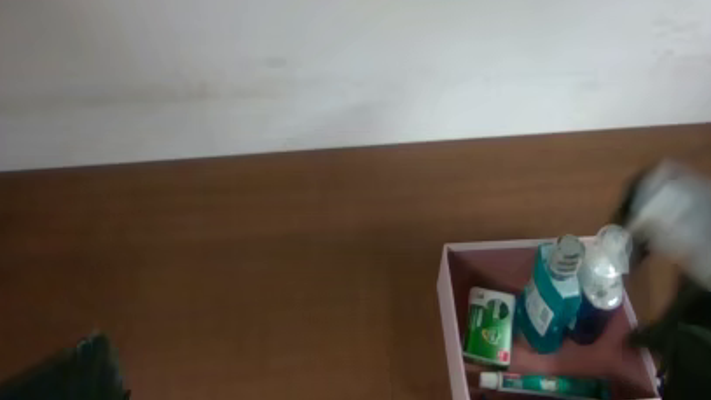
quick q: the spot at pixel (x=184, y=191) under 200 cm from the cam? yes
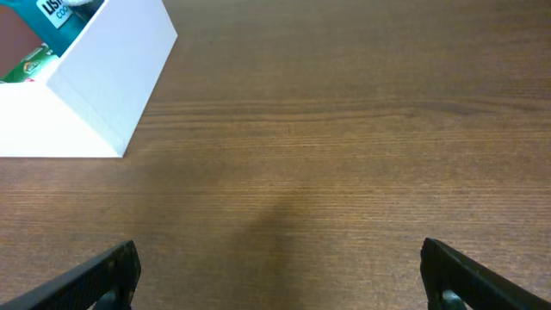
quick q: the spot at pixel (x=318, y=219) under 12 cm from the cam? no
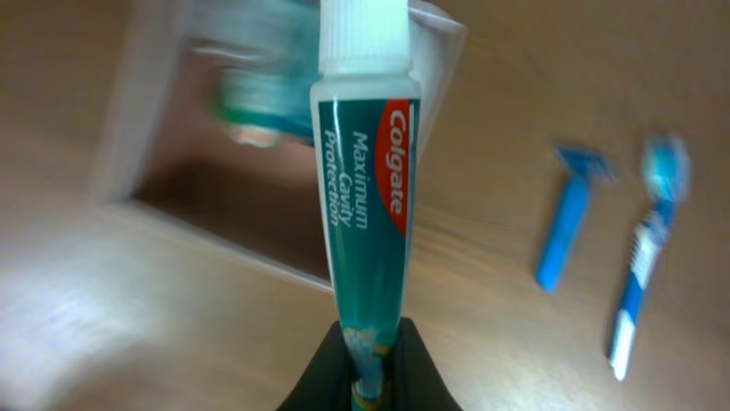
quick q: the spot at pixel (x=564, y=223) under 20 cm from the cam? no
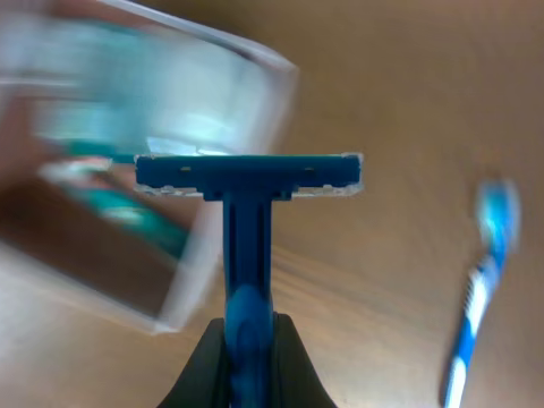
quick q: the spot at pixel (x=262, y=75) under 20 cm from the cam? no
